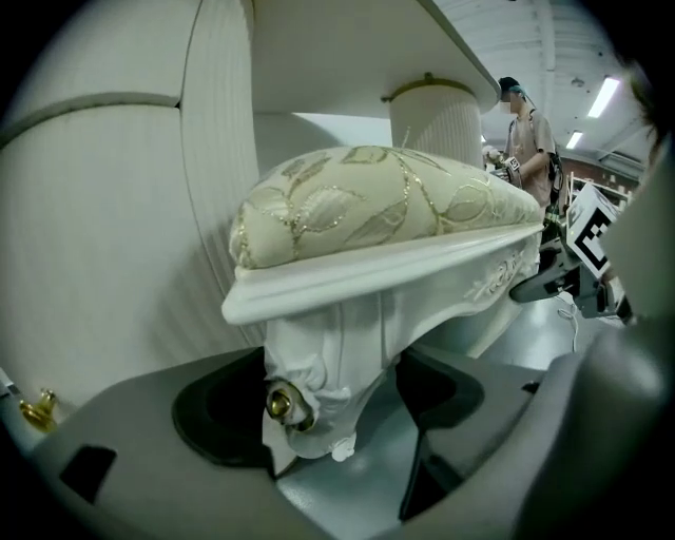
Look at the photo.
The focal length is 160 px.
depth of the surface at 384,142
24.6 in
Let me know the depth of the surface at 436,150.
12.0 in
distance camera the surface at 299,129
17.8 in
